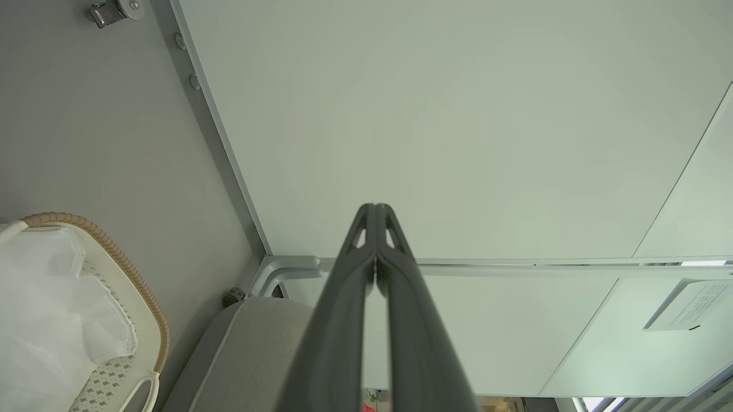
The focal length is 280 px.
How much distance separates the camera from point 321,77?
2.055 feet

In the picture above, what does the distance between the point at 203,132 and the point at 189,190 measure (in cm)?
17.5

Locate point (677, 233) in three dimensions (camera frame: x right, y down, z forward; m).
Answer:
(0.850, 0.044, 0.718)

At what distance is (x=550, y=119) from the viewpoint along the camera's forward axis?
60.7 cm

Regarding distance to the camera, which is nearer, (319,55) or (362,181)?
(319,55)

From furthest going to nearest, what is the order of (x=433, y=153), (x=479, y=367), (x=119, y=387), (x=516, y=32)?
(x=479, y=367) → (x=433, y=153) → (x=516, y=32) → (x=119, y=387)

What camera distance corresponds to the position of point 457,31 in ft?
1.790

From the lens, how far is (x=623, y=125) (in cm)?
59.3

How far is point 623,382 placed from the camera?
1.110m

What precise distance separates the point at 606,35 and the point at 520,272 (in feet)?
2.035

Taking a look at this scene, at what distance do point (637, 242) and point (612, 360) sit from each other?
1.962 ft

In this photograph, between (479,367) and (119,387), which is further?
(479,367)

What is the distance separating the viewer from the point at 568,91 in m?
0.572

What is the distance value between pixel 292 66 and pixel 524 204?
0.666 m

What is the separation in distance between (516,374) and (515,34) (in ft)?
4.064

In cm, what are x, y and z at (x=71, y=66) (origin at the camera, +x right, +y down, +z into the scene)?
(-50.4, -25.9, 43.7)

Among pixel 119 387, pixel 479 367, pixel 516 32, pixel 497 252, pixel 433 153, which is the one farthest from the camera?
pixel 479 367

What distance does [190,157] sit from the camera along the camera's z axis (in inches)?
28.25

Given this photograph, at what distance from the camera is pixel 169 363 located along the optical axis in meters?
0.596

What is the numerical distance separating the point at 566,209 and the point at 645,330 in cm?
65.2

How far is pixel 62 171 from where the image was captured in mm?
421

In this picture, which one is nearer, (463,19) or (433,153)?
(463,19)

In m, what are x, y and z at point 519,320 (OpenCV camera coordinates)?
(0.532, 0.359, 0.960)
